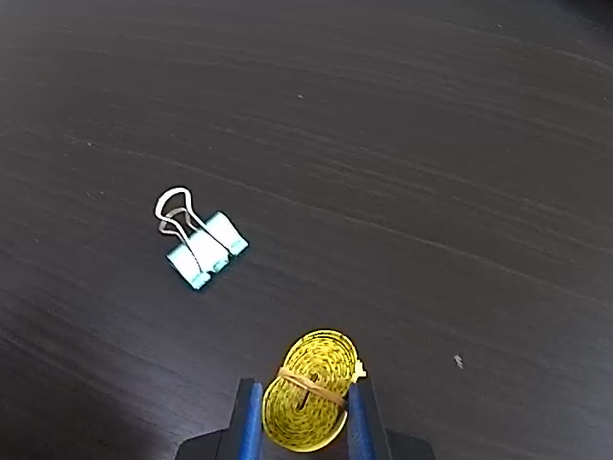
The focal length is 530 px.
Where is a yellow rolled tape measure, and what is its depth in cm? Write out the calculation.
Location: (312, 401)
Endpoints: (292, 450), (326, 330)
Size in the image = √((326 - 292)² + (450 - 330)²) = 125 px
Actual size ≈ 3.1 cm
Distance from the camera = focal length × actual size / size in the image = 530 × 3.1 / 125 = 13.1 cm
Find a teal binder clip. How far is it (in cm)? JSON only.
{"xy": [204, 247], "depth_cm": 18.1}
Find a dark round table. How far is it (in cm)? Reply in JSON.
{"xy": [387, 98], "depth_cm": 21.8}
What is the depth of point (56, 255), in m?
0.197
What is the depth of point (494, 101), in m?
0.215
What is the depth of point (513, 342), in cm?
16.8
